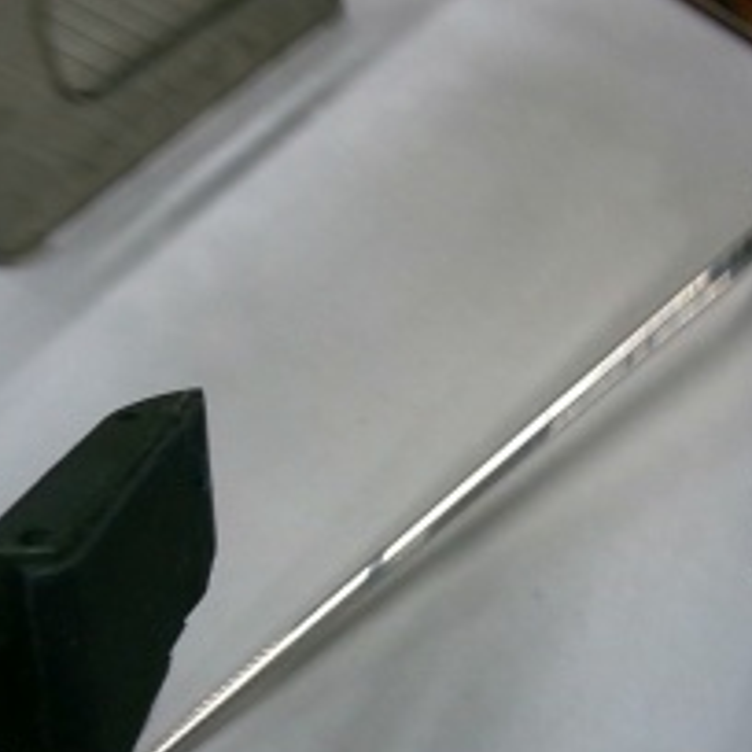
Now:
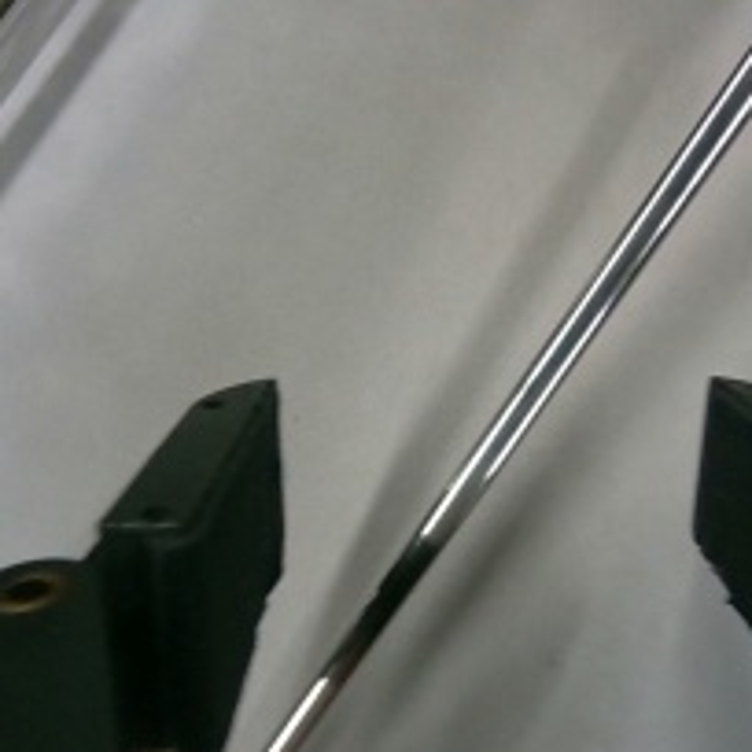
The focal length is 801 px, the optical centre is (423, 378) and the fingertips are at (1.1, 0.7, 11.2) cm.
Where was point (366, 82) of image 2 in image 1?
[475, 190]
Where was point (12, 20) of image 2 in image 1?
[233, 98]
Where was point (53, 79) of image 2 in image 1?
[255, 143]
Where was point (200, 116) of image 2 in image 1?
[355, 188]
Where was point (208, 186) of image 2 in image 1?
[352, 233]
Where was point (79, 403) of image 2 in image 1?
[231, 354]
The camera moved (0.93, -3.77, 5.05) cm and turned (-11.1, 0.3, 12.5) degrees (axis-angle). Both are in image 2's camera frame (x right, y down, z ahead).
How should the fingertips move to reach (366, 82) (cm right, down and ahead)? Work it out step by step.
In image 1: (475, 190)
Lens distortion: small
With the camera's turn undone = (475, 190) rotated by (11.1, -0.3, -12.5) degrees = (412, 10)
Parallax in y = 10 - 82 = -72 px
Pixels from centre = 10 - 378 = -368 px
Depth = (focal length · move down - pixels from centre · move ahead) / parallax = (801 · (-3.77) - (-368) · 5.05) / (-72) = (-3019.77 - (-1858.4)) / (-72) = -1161.37 / (-72) = 16.1 cm
Right of the camera = (x - centre x) · depth / focal length = (366 - 423) · 16.1 / 801 = -1.1 cm
Down from the camera = (y - centre y) · depth / focal length = (82 - 378) · 16.1 / 801 = -5.9 cm
From the fingertips = (right, down, depth) - fingertips = (-1.1, -5.9, 16.1) - (1.1, 0.7, 11.2) = (-2.2, -6.6, 4.9) cm
Would the fingertips close on that exact spot? no
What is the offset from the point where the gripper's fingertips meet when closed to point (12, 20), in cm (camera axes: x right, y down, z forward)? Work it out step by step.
In image 1: (233, 98)
Lens distortion: small
With the camera's turn undone = (233, 98) rotated by (11.1, -0.3, -12.5) degrees = (133, -36)
Parallax in x = 133 - 12 = 121 px
Pixels from centre = 133 - 423 = -290 px
Depth = (focal length · move right - pixels from centre · move ahead) / parallax = (801 · 0.93 - (-290) · 5.05) / 121 = (744.93 - (-1464.5)) / 121 = 2209.43 / 121 = 18.3 cm
Right of the camera = (x - centre x) · depth / focal length = (12 - 423) · 18.3 / 801 = -9.4 cm
Down from the camera = (y - centre y) · depth / focal length = (20 - 378) · 18.3 / 801 = -8.2 cm
From the fingertips = (right, down, depth) - fingertips = (-9.4, -8.2, 18.3) - (1.1, 0.7, 11.2) = (-10.5, -8.9, 7.1) cm
Would the fingertips close on that exact spot? no
